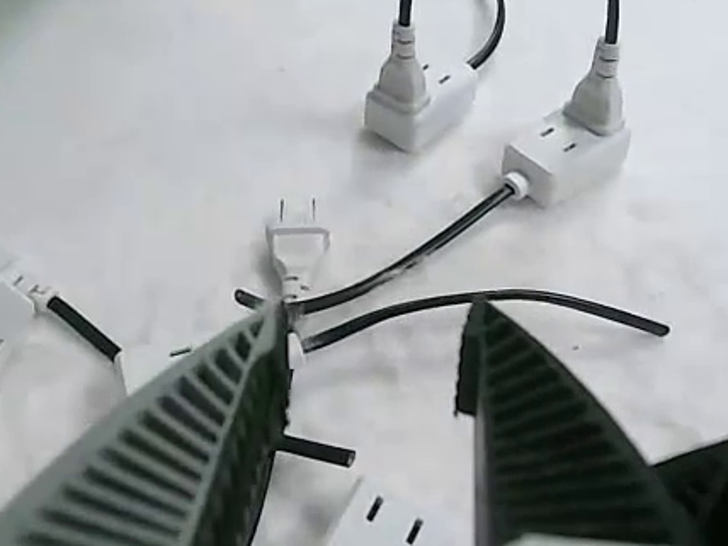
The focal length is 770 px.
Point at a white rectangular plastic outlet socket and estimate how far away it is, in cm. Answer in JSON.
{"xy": [560, 157], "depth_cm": 27.0}
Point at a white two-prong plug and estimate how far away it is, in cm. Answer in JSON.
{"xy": [417, 101], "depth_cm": 27.9}
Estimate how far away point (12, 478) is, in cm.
21.3
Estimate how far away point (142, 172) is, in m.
0.281
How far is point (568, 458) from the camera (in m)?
0.095
